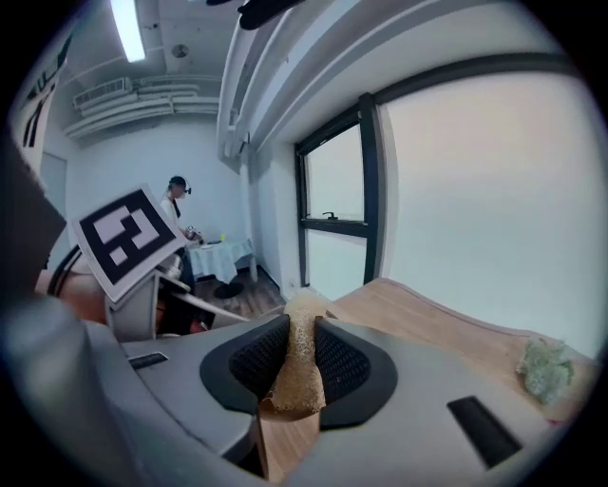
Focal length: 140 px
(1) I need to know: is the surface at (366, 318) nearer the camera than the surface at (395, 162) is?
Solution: yep
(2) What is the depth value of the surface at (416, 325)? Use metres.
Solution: 0.29 meters
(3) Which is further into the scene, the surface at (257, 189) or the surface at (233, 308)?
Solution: the surface at (257, 189)
